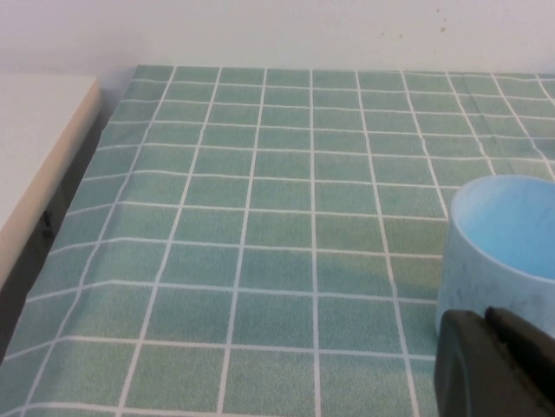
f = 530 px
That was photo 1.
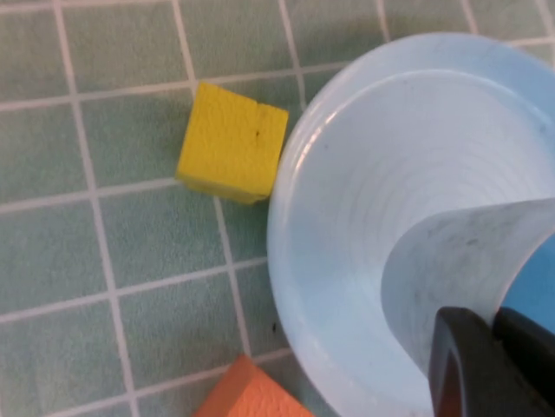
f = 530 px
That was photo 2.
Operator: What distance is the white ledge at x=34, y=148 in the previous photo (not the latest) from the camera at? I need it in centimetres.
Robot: Around 41 centimetres.
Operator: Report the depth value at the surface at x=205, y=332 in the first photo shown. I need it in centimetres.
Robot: That's 29 centimetres.
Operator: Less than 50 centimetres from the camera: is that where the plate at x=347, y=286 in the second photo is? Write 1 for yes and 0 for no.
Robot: 1
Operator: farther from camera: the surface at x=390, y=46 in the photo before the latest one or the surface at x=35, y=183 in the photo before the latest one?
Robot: I'd go with the surface at x=390, y=46 in the photo before the latest one.
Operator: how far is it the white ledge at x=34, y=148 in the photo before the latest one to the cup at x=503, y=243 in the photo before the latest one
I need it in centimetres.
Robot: They're about 34 centimetres apart.
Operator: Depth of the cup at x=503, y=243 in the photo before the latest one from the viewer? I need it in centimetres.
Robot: Somewhere near 29 centimetres.
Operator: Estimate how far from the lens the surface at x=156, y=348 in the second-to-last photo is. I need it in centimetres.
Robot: Close to 28 centimetres.
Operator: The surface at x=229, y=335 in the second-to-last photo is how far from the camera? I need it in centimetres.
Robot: Somewhere near 28 centimetres.
